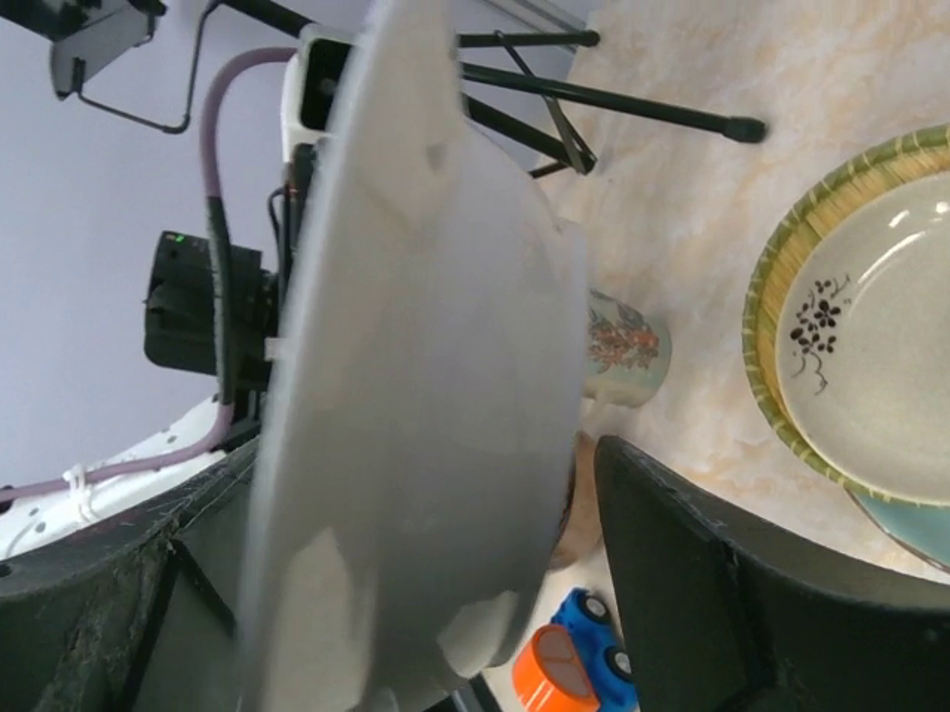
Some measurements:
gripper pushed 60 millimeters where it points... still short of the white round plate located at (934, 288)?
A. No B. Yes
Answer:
B.
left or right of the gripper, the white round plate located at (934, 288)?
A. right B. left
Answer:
A.
